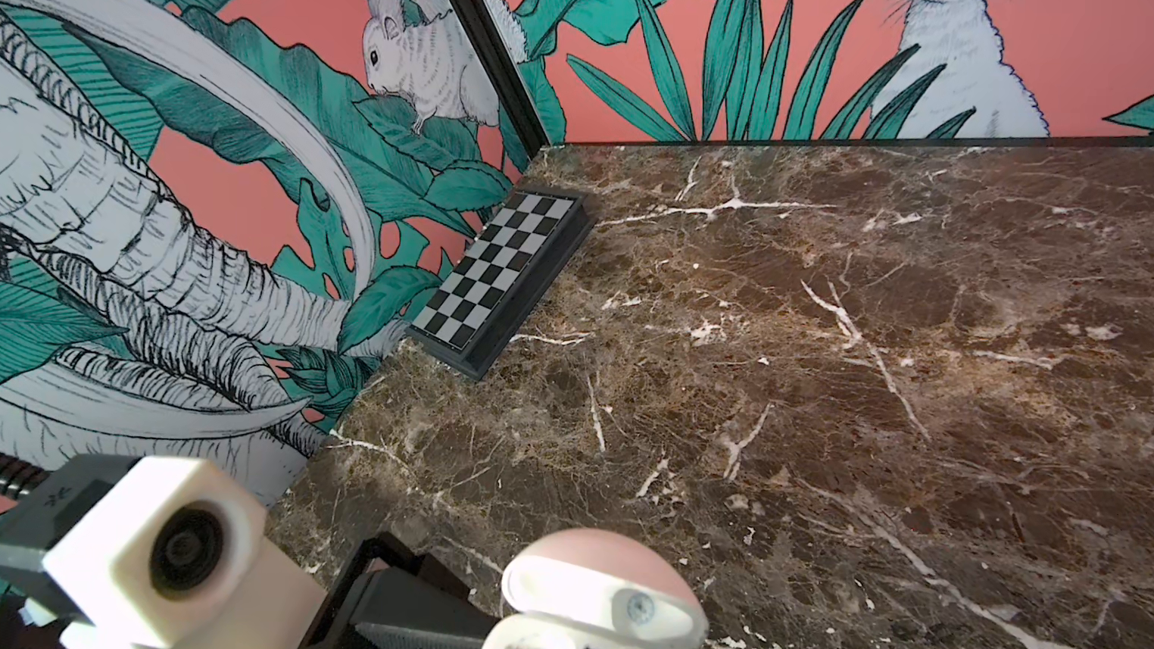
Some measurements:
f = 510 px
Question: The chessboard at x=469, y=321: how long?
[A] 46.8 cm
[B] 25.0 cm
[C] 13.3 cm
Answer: [B]

